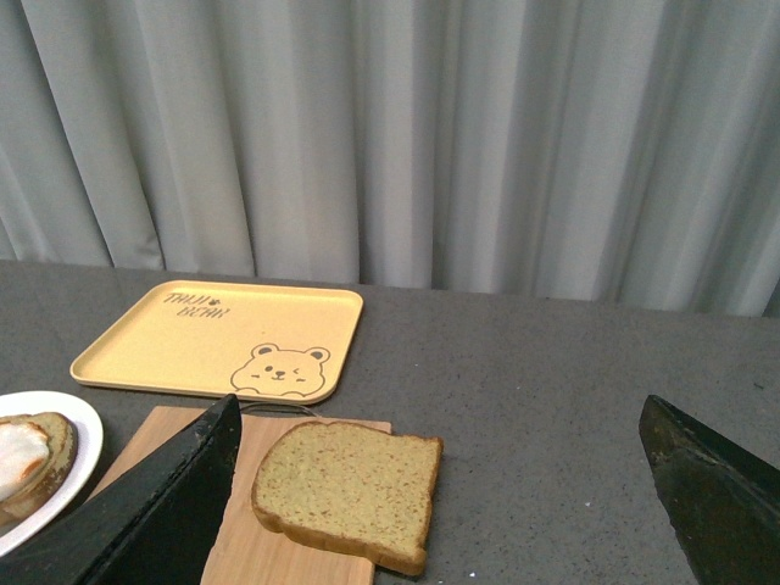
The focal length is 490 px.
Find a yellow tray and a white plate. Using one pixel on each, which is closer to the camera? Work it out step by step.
Yellow tray: at (256, 341), depth ≈ 59.9 cm
White plate: at (39, 401), depth ≈ 47.3 cm
Depths: 47.3 < 59.9
Answer: white plate
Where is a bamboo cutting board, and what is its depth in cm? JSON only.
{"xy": [252, 555], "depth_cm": 35.3}
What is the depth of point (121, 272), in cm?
76.1
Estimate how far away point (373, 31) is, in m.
0.575
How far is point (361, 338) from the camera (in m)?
0.607
